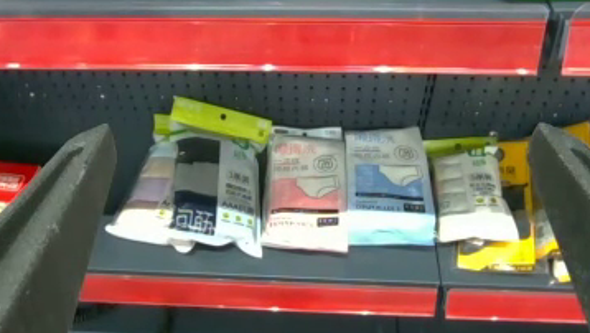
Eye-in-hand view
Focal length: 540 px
From the camera's viewpoint, is pixel (368,10) closer in than pixel (259,183)? Yes or no? Answer: Yes
Less than 990mm from the camera: is that where pixel (388,42) is? Yes or no? Answer: Yes
If I'm looking through this camera, how far away is pixel (341,297) in millimetres? Roughly is fine. Number only. Answer: 740
